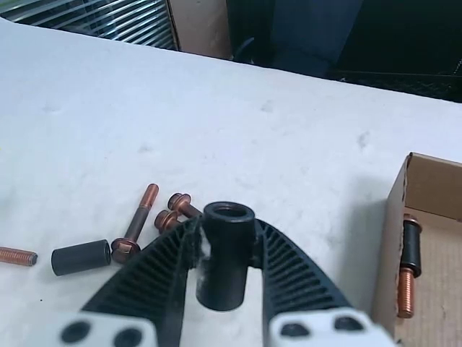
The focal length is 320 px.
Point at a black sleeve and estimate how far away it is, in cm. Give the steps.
Location: (224, 263)
Opposite edges: (223, 310), (231, 202)
Apparent size = sqrt((231 - 223)**2 + (310 - 202)**2) = 108 px
Physical size ~ 4.4 cm
Distance = focal length * physical size / apparent size = 320 * 4.4 / 108 = 13.0 cm
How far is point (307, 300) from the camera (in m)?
0.09
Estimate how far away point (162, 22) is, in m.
1.33
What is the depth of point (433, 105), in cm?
38.6
